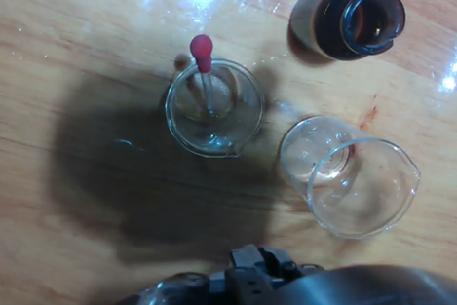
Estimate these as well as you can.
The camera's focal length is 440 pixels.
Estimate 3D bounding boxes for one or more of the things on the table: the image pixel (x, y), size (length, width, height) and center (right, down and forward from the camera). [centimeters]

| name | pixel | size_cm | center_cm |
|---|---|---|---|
| clear glass beaker | [357, 184] | [13.8, 8.9, 6.9] | [11.9, 1.8, 40.7] |

